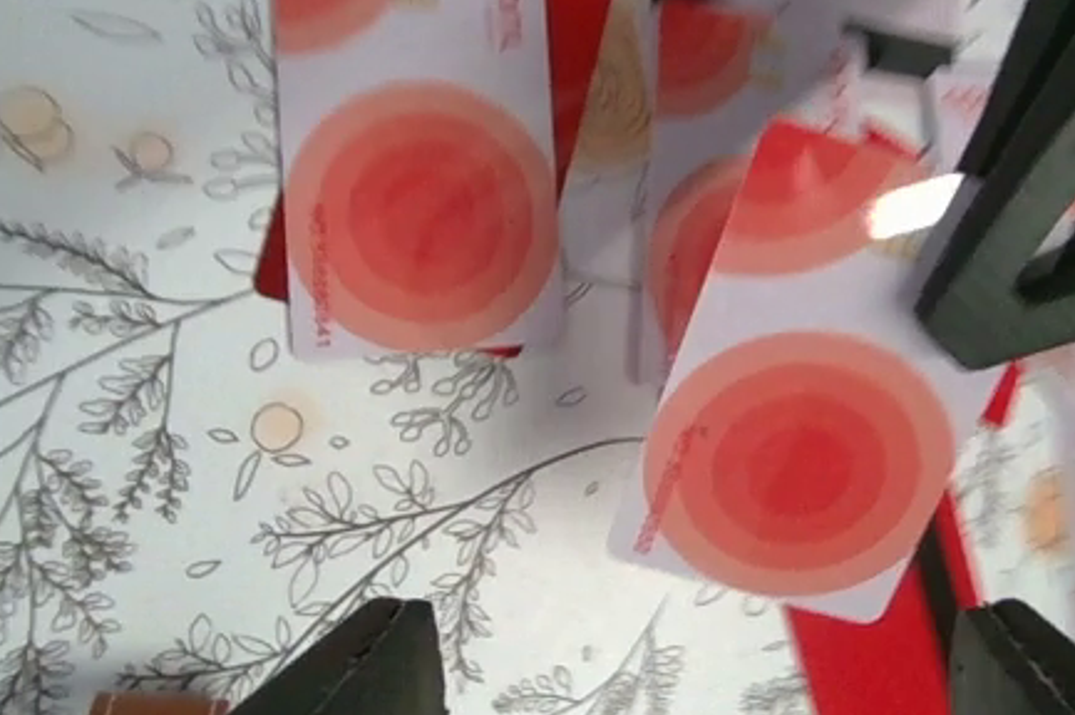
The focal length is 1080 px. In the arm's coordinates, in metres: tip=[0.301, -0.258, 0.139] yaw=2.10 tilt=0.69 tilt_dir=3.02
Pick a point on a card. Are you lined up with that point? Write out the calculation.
Card: pixel (410, 1)
Going straight down, the gripper lands at: (409, 507)
Gap right in the picture ≈ -0.002 m
Gap up in the picture ≈ 0.101 m
Picture right, in the arm's axes = (cos(yaw), sin(yaw)) = (cos(2.10), sin(2.10)) = (-0.505, 0.863)
Picture up, in the arm's axes = (-sin(yaw), cos(yaw)) = (-0.863, -0.505)
Move = gap right × picture right + gap up × picture up = -0.002 × (-0.505, 0.863) + 0.101 × (-0.863, -0.505) = (-0.086, -0.053) m
Target = tip + move = (0.301, -0.258) + (-0.086, -0.053) = (0.215, -0.311) m
Distance to move = √((-0.086)² + (-0.053)²) = 0.101 m
Lined up (within 0.02 m)? 0.101 ≥ 0.02, so no
